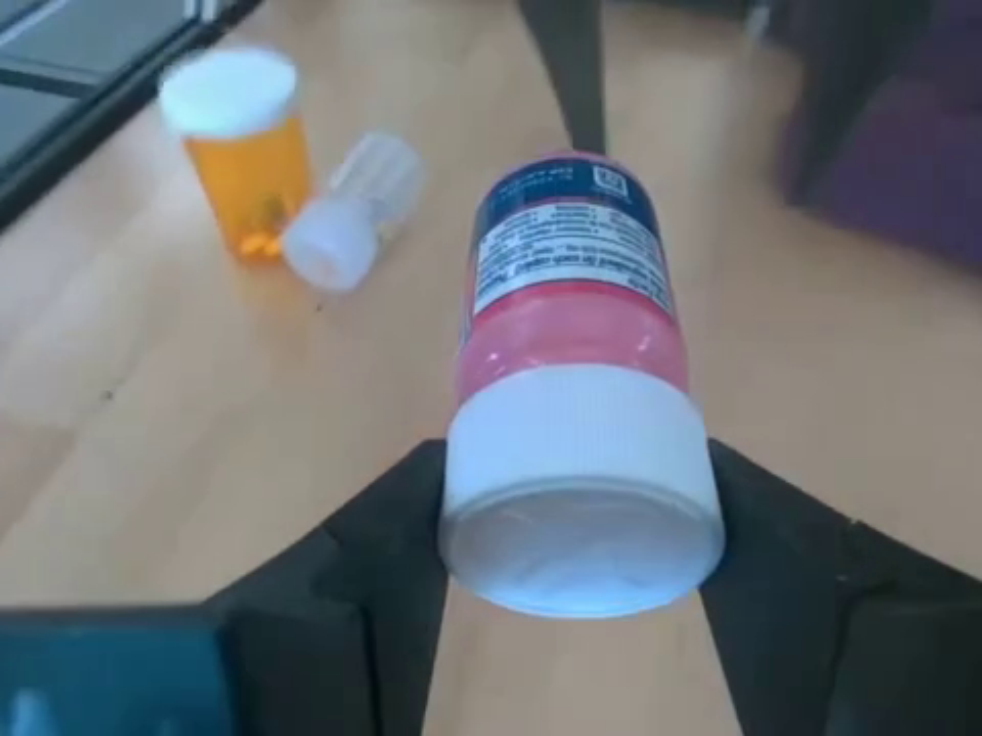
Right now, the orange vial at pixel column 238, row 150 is 0.172 meters from the gripper tips.
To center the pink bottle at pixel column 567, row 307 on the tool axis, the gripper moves 0.001 meters left and 0.029 meters up.
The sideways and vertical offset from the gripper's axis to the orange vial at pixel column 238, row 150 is 0.099 meters left and 0.047 meters up.
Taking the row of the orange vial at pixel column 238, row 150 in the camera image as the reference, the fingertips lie below it.
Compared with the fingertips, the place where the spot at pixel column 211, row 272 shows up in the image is higher.
